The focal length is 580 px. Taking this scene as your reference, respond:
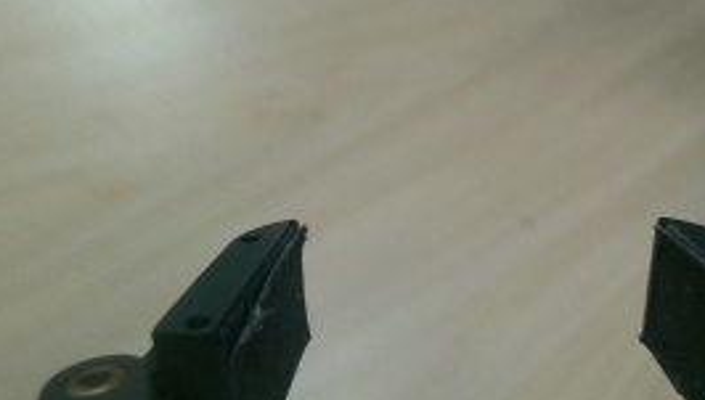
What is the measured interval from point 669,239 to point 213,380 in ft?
0.239

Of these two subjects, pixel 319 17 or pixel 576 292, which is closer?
pixel 576 292

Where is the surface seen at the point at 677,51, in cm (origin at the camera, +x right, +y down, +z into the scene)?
(18.4, -8.5, 30.9)

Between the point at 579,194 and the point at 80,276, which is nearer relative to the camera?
the point at 80,276

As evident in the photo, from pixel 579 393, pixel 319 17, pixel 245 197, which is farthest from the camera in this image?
pixel 319 17

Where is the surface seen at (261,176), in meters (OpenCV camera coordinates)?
(-0.033, -0.009, 0.221)

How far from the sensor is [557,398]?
0.180m

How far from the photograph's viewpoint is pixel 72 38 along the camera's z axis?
0.826 feet

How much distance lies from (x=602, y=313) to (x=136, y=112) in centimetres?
19.2

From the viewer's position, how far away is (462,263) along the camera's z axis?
208mm

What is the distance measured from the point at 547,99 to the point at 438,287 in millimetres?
122

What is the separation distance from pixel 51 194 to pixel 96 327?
5.3 cm

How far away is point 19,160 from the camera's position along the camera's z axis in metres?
0.213

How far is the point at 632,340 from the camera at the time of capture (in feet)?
0.644

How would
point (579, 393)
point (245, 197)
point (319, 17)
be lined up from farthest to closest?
1. point (319, 17)
2. point (245, 197)
3. point (579, 393)

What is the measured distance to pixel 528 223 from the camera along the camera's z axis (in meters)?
0.223

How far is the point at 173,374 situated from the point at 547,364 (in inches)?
5.92

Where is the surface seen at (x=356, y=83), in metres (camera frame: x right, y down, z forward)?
(0.003, -0.051, 0.258)

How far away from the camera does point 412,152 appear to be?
9.35 inches

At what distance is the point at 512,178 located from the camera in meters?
0.236

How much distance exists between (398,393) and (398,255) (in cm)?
5.0

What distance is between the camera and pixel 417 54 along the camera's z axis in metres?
0.275

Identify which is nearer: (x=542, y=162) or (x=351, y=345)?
(x=351, y=345)
